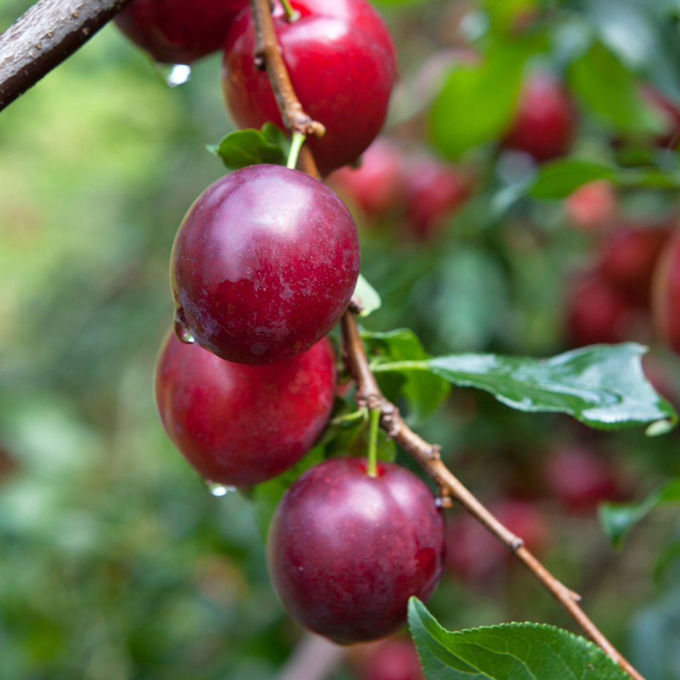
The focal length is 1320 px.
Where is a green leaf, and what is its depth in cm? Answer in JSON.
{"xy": [479, 97], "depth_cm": 50.8}
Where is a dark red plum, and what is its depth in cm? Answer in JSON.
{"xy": [264, 264], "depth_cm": 29.0}
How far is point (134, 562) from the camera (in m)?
0.58
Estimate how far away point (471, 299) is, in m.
0.51
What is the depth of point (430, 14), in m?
0.75
